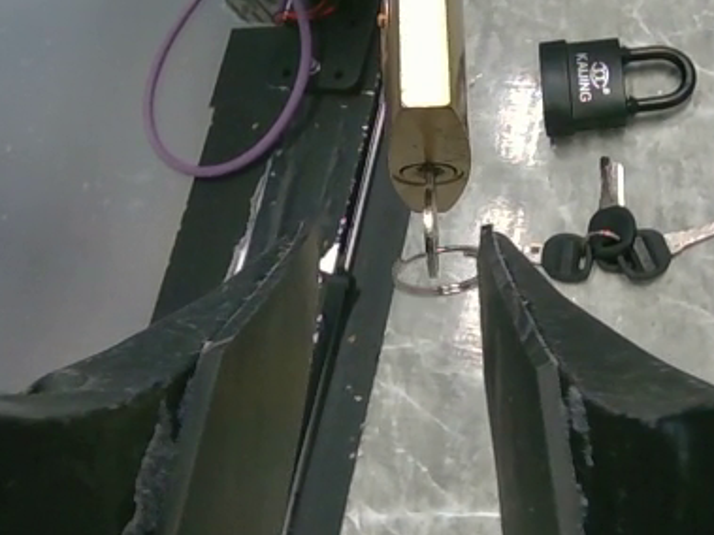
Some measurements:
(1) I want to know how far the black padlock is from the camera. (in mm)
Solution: 425 millimetres
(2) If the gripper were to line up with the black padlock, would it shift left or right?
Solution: right
